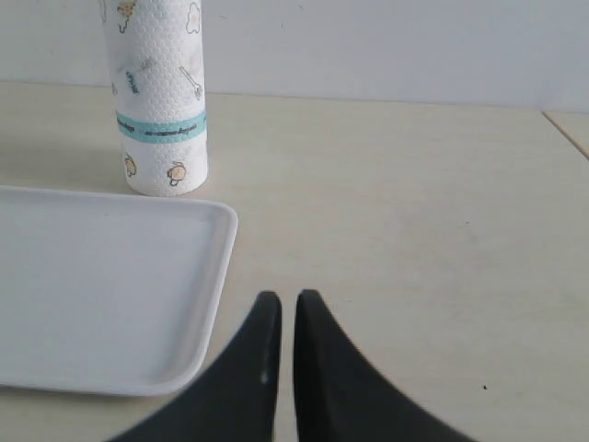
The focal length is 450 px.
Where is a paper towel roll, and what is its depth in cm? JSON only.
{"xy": [158, 100], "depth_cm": 39.3}
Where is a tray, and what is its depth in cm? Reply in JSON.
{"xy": [93, 286], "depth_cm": 34.7}
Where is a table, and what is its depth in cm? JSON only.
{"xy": [414, 202], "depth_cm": 46.0}
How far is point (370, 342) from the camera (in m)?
0.32
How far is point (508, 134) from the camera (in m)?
0.59
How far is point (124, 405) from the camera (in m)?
0.27
